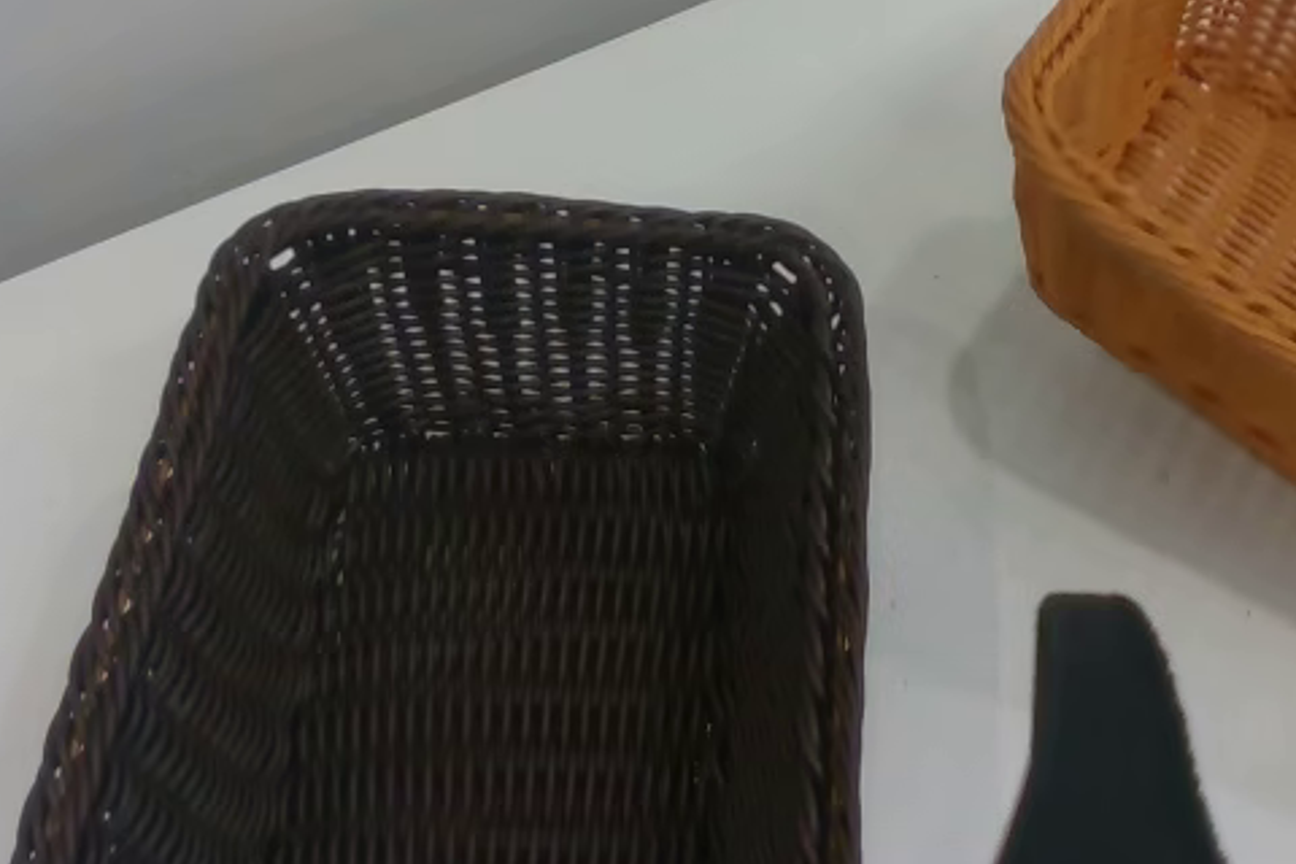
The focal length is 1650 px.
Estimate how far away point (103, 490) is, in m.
0.583
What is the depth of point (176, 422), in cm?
46.5
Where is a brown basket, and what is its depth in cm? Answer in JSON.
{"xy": [471, 660], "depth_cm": 52.9}
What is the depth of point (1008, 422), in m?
0.611
